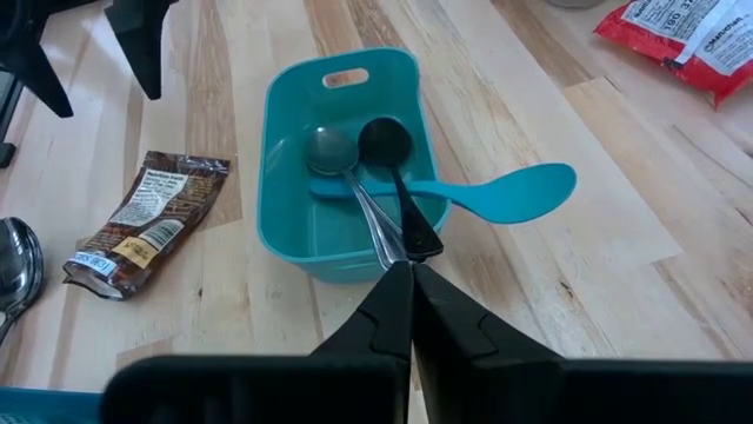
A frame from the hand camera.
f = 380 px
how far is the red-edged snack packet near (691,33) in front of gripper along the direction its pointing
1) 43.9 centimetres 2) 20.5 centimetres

2

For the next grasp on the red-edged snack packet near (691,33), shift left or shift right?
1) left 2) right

2

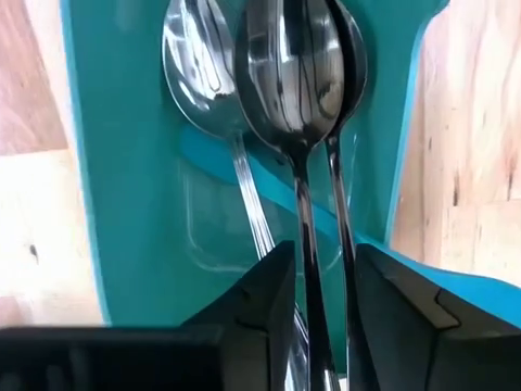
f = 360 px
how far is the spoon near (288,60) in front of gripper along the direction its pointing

2.9 centimetres.

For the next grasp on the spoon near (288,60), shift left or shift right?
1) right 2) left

2

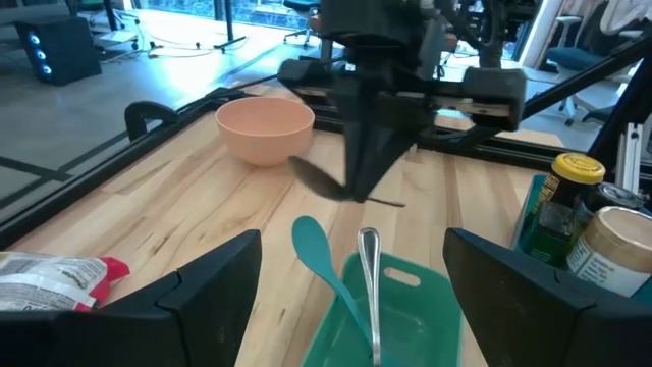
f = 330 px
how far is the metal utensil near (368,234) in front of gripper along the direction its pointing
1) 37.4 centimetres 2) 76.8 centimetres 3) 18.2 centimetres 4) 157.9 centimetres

3

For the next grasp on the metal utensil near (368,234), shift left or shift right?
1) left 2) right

2

